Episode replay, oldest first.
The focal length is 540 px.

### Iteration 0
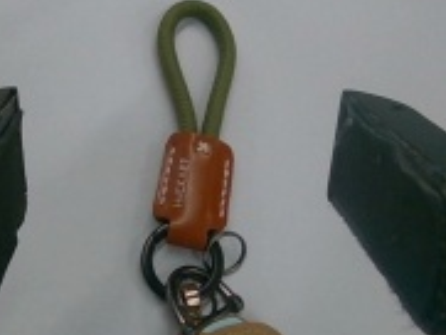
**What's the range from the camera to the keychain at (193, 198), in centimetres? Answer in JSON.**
{"estimate_cm": 18.3}

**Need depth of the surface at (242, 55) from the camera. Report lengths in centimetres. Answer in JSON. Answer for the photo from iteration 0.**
{"estimate_cm": 22.6}


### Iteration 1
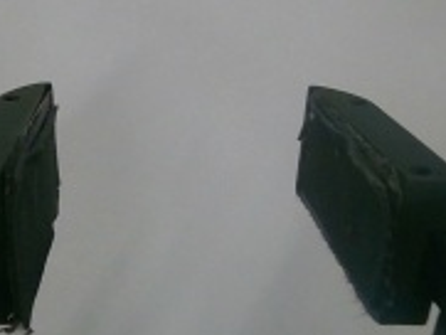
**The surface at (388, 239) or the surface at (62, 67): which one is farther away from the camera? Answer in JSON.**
{"estimate": "surface at (62, 67)"}

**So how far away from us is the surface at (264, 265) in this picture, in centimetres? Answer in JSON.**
{"estimate_cm": 19.1}

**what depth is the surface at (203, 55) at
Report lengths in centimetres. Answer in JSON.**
{"estimate_cm": 20.7}

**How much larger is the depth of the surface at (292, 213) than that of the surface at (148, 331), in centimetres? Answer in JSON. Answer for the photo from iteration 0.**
{"estimate_cm": 3.1}

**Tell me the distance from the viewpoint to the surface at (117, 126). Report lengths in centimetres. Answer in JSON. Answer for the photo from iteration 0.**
{"estimate_cm": 19.7}

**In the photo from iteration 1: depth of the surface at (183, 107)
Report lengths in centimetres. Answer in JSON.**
{"estimate_cm": 19.9}

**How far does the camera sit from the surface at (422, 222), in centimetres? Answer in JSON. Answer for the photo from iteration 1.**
{"estimate_cm": 8.3}

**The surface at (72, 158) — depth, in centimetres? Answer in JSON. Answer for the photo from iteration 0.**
{"estimate_cm": 18.8}

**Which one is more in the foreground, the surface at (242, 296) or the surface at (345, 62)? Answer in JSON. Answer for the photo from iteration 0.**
{"estimate": "surface at (242, 296)"}

